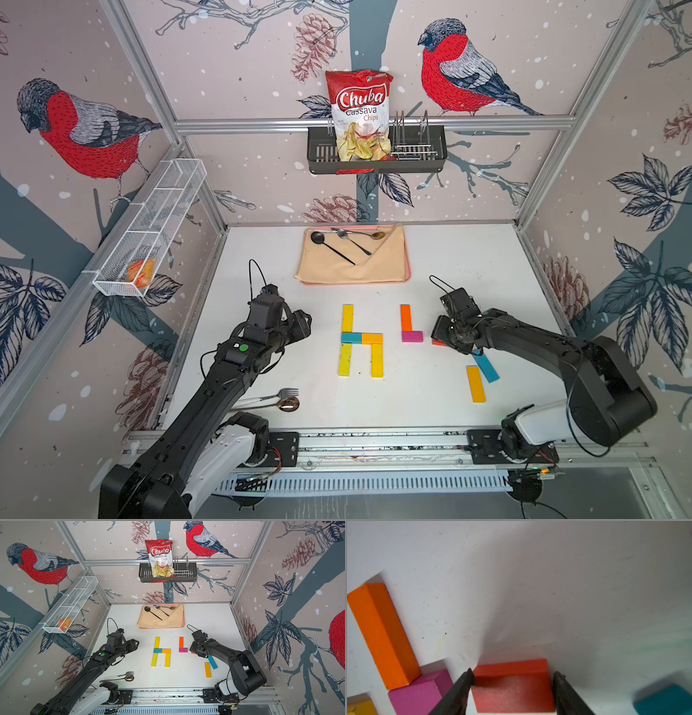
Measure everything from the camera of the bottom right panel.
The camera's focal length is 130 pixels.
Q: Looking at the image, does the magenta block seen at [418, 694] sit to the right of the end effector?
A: no
